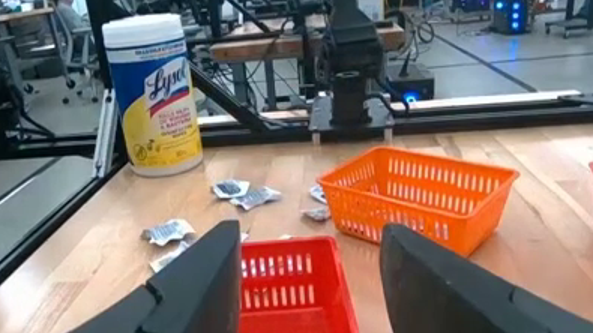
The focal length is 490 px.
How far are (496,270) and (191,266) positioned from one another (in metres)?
0.42

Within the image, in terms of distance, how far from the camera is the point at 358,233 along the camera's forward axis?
0.51 m

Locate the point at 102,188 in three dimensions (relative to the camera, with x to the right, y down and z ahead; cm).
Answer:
(-29.1, 3.3, 71.2)

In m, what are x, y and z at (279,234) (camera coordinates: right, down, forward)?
(-0.019, 0.076, 0.541)

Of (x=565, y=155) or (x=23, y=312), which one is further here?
(x=565, y=155)

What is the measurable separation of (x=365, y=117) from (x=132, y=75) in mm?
367

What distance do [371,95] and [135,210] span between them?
399 millimetres

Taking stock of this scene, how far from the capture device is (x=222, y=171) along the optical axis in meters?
0.74

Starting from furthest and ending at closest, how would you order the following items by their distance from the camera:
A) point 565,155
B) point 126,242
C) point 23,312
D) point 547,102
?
point 547,102 → point 565,155 → point 126,242 → point 23,312

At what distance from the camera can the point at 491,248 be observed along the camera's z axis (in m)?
0.48

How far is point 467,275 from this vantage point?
7.9cm

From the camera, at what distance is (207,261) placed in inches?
3.30

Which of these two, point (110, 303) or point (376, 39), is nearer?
point (110, 303)

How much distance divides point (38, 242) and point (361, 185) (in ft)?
1.29

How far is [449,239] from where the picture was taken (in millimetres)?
431

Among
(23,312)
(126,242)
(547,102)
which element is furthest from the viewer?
(547,102)

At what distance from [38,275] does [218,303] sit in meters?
0.50

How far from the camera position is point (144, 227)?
1.915 ft

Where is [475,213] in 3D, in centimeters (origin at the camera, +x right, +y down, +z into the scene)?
(15.1, 4.0, 42.2)

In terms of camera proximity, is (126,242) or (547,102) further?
(547,102)

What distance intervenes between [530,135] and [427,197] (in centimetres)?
32.6

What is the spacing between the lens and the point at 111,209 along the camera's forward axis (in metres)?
0.64

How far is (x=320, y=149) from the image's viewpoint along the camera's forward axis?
0.80 m
